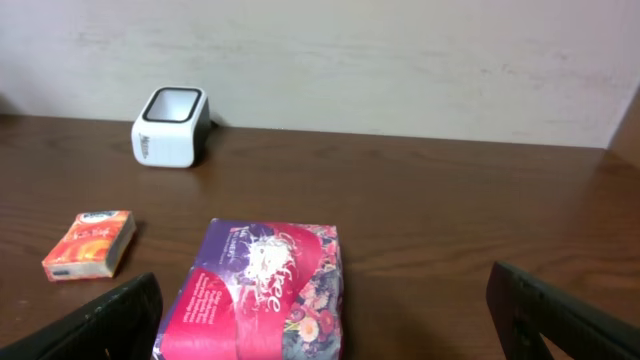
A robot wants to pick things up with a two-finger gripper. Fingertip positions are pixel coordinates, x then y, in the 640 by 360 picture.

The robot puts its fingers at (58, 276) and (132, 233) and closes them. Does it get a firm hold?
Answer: No

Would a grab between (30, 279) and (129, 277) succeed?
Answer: Yes

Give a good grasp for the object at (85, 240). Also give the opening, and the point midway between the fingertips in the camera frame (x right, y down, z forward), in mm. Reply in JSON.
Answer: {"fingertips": [[40, 273], [127, 271]], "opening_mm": 75, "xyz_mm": [-211, 85, 292]}

